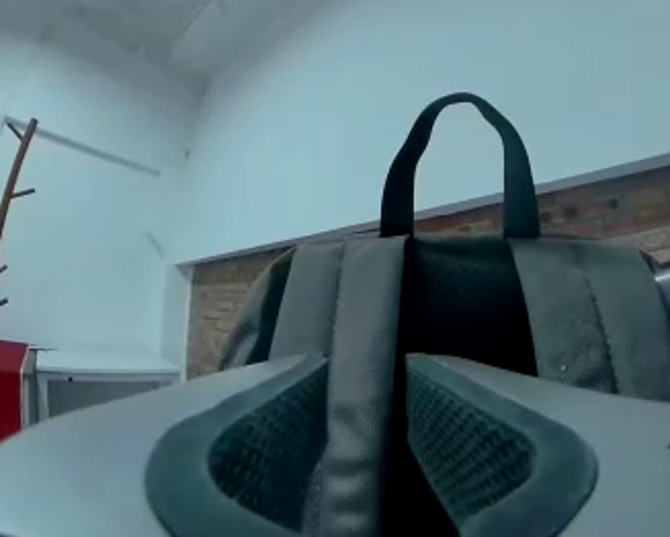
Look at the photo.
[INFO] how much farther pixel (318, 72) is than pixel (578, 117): 76.1 cm
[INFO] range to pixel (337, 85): 122.6 cm
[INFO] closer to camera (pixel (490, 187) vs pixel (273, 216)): Pixel (490, 187)
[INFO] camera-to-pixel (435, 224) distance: 100.6 cm
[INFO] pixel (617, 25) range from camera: 46.5 cm
